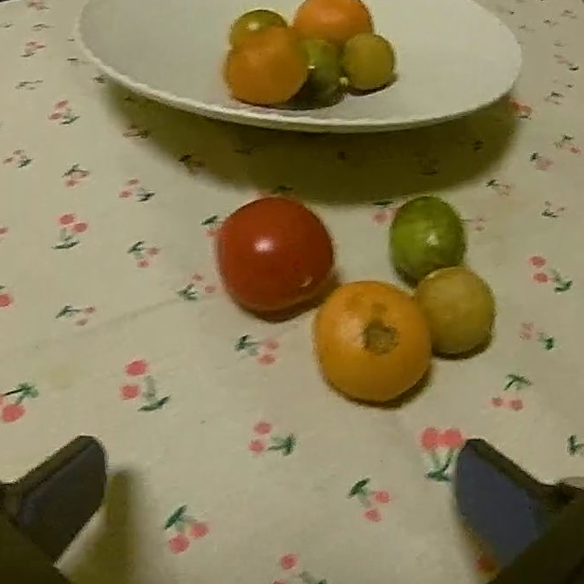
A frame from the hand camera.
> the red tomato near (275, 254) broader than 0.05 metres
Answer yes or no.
no
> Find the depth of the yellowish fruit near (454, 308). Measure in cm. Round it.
19 centimetres
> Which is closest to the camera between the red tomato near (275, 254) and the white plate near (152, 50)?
the red tomato
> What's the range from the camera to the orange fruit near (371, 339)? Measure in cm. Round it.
17 centimetres
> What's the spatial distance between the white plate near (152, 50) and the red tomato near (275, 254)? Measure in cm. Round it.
15 centimetres
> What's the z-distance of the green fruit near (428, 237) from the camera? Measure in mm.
208 millimetres
